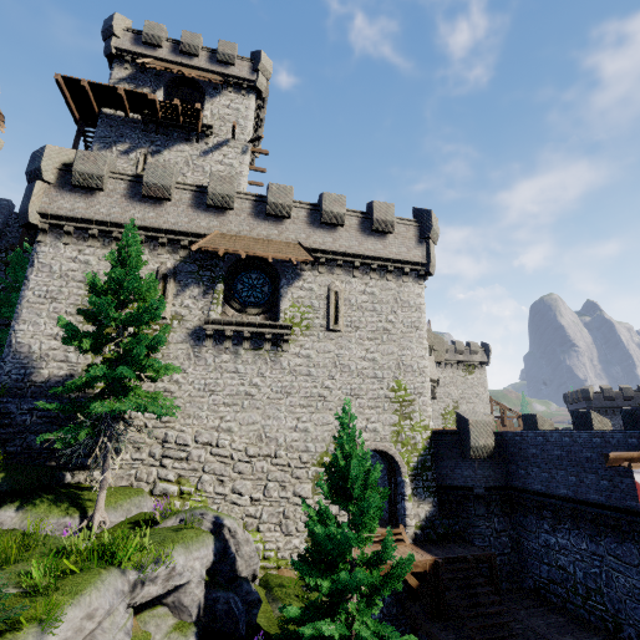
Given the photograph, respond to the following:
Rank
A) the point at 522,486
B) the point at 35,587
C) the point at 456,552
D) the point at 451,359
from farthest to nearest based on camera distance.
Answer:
1. the point at 451,359
2. the point at 522,486
3. the point at 456,552
4. the point at 35,587

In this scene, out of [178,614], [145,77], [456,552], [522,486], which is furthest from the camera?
[145,77]

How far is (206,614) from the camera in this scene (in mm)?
12144

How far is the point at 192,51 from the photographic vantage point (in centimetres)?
2889

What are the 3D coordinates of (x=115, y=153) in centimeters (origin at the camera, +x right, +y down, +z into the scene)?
(-1328, -1095, 2651)

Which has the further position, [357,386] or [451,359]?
[451,359]

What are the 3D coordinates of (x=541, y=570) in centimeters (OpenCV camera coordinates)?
(997, 1121, 1793)

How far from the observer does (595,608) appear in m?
15.2

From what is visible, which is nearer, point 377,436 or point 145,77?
point 377,436

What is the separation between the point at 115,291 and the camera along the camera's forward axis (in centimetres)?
1513

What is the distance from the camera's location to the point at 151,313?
15.1 metres

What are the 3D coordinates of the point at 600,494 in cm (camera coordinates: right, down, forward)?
(1055, 653, 1460)

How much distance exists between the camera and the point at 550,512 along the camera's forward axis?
17515 millimetres

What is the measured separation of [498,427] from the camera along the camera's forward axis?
59.7m

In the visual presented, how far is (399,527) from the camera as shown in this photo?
19.3 meters

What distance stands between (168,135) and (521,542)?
1263 inches

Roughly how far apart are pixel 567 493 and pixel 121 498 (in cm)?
1725

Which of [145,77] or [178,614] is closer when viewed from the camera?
[178,614]

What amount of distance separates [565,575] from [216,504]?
1482cm

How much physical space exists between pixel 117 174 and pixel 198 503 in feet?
51.9

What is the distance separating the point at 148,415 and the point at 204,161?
18.0 metres

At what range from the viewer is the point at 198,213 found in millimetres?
20581

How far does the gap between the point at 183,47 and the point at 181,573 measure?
3239 centimetres
